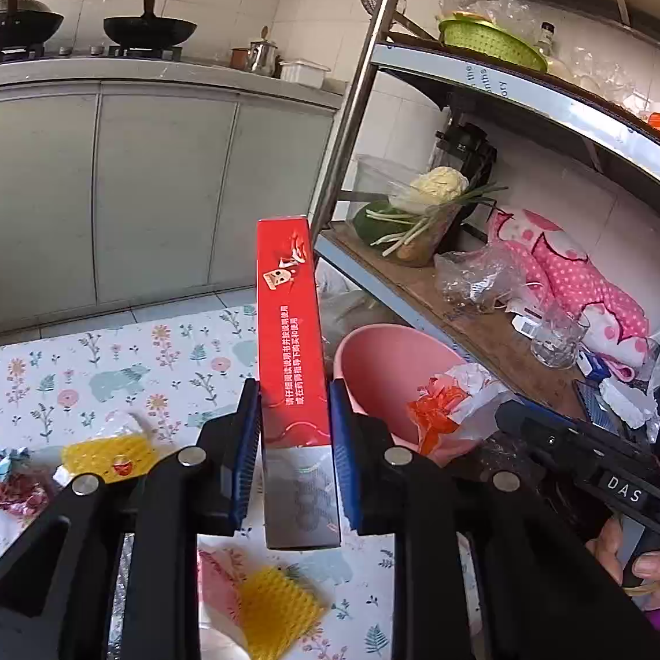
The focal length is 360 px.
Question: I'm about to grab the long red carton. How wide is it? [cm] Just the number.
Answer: 2.2

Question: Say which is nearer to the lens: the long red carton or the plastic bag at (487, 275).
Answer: long red carton

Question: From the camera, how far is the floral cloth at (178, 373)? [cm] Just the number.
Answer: 35.7

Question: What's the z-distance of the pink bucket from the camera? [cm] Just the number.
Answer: 53.4

